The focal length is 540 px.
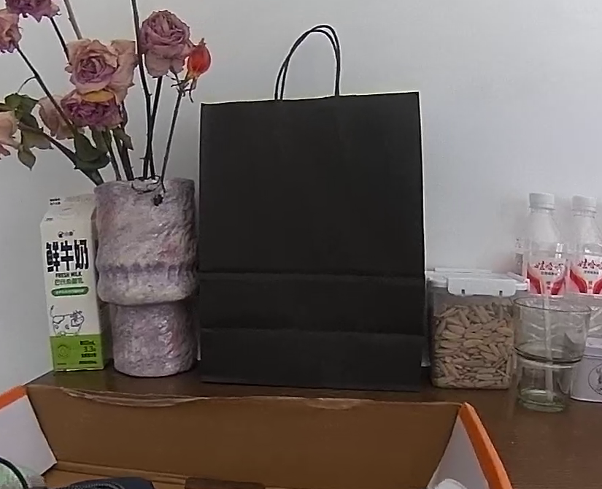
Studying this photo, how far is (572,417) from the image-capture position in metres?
0.487

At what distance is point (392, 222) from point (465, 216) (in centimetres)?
15.2

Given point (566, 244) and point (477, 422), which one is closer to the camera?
point (477, 422)

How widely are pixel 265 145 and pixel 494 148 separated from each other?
0.293 m

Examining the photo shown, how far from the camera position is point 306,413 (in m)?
0.346

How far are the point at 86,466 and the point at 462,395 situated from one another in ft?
1.305

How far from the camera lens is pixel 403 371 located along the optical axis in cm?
58.3

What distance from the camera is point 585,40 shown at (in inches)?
25.21

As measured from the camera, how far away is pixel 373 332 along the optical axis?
1.926ft

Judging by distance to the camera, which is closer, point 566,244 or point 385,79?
point 566,244

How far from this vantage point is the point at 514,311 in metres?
0.564

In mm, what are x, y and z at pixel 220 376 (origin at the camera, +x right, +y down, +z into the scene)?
(-94, 153, 616)

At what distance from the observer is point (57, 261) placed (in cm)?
65.7

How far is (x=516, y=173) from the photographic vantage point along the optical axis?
2.183 feet

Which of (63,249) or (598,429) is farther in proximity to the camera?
(63,249)

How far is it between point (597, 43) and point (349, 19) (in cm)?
34.3

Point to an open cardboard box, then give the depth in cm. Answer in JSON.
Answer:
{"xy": [250, 443], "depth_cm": 35.1}

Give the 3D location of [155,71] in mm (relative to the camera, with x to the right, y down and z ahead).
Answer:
(-150, -193, 555)
